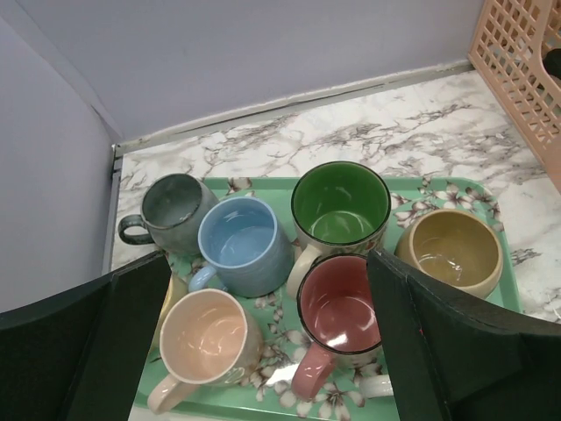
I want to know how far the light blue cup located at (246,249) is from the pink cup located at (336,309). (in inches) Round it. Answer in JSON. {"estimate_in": 5}
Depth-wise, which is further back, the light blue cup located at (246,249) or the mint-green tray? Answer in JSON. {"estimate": "light blue cup"}
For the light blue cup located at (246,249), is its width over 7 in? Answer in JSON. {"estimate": false}
